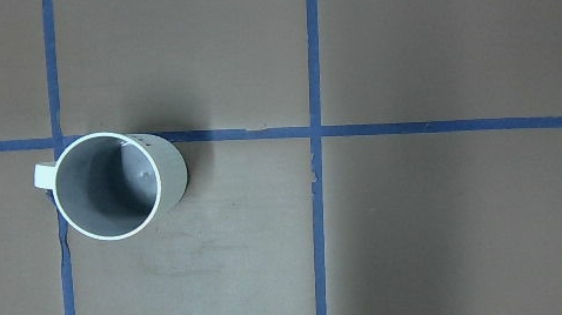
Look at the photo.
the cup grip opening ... 11 cm
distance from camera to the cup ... 51 cm
